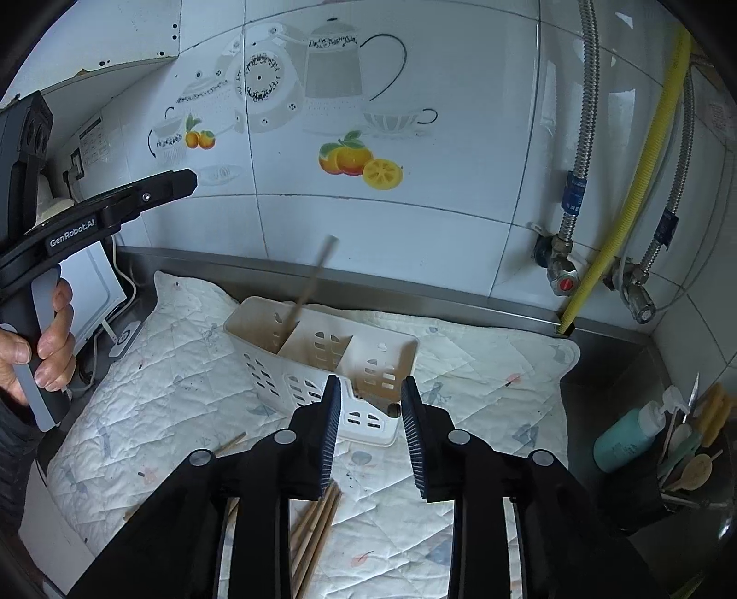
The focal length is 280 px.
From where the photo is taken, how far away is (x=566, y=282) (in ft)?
0.774

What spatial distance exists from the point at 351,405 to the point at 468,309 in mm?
197

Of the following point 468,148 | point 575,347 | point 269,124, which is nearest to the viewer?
point 468,148

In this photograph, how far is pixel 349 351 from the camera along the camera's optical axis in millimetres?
292

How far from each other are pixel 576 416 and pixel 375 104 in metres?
0.509

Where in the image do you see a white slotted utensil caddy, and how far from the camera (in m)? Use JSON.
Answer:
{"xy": [295, 368], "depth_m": 0.252}

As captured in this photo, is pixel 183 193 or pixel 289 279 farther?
pixel 289 279

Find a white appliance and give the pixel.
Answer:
(92, 290)

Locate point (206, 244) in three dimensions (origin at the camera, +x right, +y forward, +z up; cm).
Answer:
(-28.5, 43.5, 12.2)

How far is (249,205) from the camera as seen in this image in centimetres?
36.3

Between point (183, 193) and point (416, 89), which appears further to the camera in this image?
point (416, 89)

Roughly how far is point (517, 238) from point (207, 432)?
0.470m

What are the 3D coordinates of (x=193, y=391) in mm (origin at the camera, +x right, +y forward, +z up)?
(-266, 363, -119)

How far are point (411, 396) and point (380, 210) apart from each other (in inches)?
10.67

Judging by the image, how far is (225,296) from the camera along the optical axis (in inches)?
17.45

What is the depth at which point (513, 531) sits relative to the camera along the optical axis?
222 millimetres

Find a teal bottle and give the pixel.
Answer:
(631, 433)

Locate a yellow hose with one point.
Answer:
(634, 198)

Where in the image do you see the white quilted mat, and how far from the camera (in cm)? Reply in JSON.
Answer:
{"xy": [484, 368], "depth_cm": 38.9}

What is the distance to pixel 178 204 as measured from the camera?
1.279ft

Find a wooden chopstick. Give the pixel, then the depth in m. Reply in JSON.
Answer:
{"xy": [313, 281], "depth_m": 0.395}

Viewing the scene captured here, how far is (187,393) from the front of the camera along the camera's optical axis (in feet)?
1.174

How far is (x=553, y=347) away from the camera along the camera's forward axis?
13.02 inches
